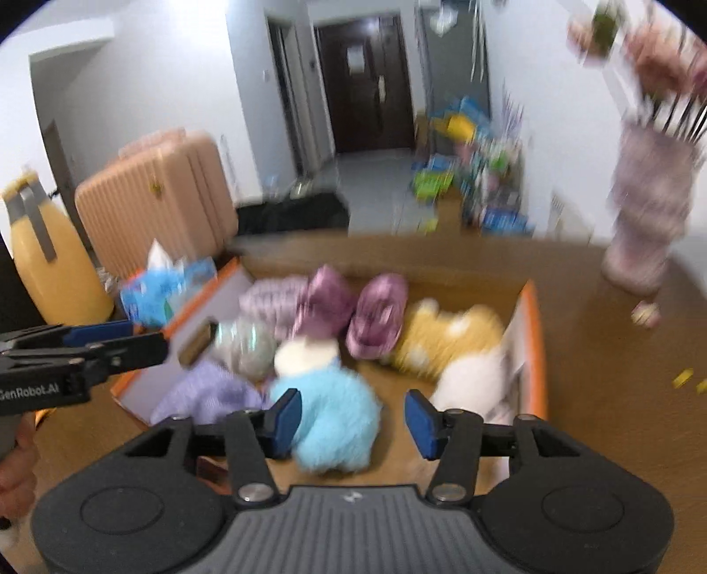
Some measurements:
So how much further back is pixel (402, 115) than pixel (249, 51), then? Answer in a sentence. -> Along the viewing axis, pixel (402, 115) lies beyond pixel (249, 51) by 177.2 cm.
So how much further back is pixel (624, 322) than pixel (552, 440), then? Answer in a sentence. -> Along the viewing axis, pixel (624, 322) lies beyond pixel (552, 440) by 23.2 cm.
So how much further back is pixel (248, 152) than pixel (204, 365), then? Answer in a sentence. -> Along the viewing axis, pixel (248, 152) lies beyond pixel (204, 365) by 208.8 cm.
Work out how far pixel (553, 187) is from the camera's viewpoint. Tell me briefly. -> The distance between the lens and pixel (553, 187) is 114.6 cm.
